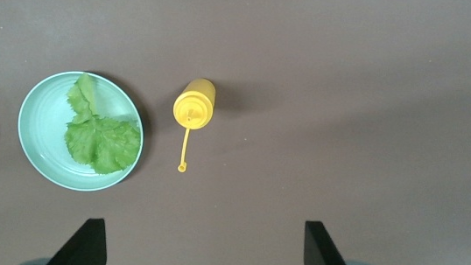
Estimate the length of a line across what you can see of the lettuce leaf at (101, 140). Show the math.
True size ~ 13.2 cm
Opposite edges: (71, 106), (126, 167)
Apparent size = sqrt((126 - 71)**2 + (167 - 106)**2) = 82 px
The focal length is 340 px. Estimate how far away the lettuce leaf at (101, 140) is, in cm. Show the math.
Distance from the camera = focal length * true size / apparent size = 340 * 13.2 / 82 = 54.7 cm
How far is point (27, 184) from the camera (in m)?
0.585
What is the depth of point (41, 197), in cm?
59.0
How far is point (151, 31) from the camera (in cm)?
52.9
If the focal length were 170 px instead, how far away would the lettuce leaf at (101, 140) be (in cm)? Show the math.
Distance from the camera = focal length * true size / apparent size = 170 * 13.2 / 82 = 27.4 cm
